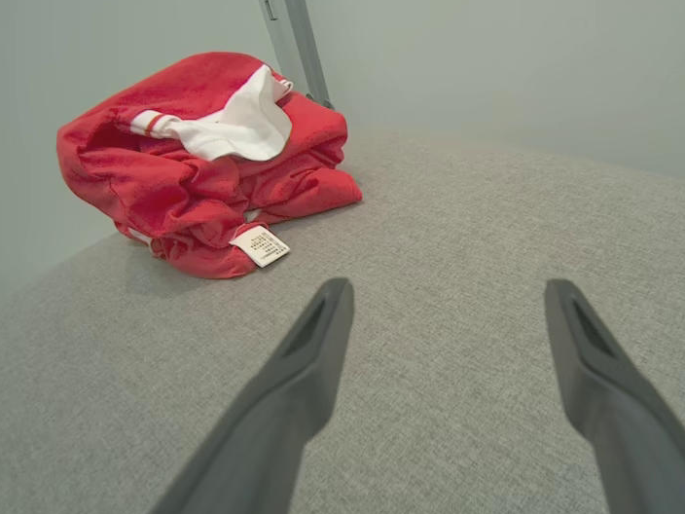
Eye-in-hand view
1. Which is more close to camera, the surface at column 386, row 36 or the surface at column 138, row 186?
The surface at column 138, row 186 is closest.
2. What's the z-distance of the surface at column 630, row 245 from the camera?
Close to 0.265 m.
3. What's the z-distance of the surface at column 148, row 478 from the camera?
It's about 0.239 m away.
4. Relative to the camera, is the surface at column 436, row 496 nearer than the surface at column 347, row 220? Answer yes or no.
Yes.
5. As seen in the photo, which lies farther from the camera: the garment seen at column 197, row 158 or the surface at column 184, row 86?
The surface at column 184, row 86 is farther.
